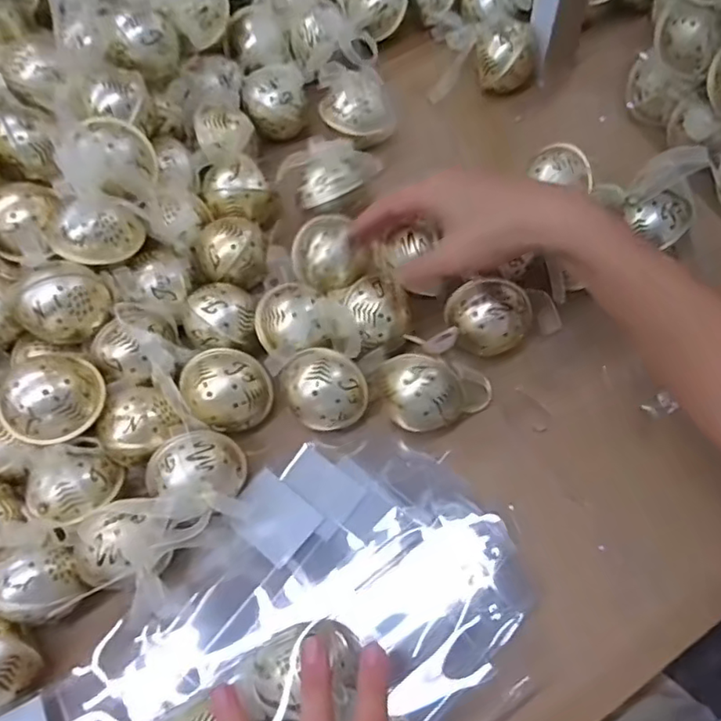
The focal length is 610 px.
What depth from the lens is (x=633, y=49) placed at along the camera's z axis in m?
0.55

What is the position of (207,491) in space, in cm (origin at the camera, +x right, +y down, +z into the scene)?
(-9.4, 8.2, 38.3)

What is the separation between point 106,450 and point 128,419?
0.03m

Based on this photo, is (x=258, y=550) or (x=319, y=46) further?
(x=319, y=46)

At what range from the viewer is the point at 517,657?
37.5 cm

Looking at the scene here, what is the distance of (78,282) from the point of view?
1.387ft

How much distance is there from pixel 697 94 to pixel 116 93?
0.44m

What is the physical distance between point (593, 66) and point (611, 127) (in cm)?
5.9

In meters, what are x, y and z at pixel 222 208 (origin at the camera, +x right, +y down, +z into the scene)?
(-0.105, -0.115, 0.497)

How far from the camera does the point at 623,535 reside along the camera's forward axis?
0.38 metres

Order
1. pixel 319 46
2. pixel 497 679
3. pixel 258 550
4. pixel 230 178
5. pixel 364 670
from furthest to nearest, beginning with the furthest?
1. pixel 319 46
2. pixel 230 178
3. pixel 258 550
4. pixel 497 679
5. pixel 364 670

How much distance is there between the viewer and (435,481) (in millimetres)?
415

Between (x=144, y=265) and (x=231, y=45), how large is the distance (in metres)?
0.24

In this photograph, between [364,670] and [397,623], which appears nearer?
[364,670]

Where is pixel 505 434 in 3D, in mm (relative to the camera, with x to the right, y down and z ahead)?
(105, 55, 429)

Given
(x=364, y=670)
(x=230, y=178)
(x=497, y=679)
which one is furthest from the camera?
(x=230, y=178)

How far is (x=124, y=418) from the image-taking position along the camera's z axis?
41.0 centimetres

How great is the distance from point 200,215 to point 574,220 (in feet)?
0.96

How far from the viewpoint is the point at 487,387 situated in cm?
43.3

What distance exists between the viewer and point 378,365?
424 mm

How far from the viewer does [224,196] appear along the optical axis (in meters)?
0.49

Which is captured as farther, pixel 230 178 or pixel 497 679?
pixel 230 178

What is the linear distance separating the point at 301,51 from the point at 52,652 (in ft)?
1.68
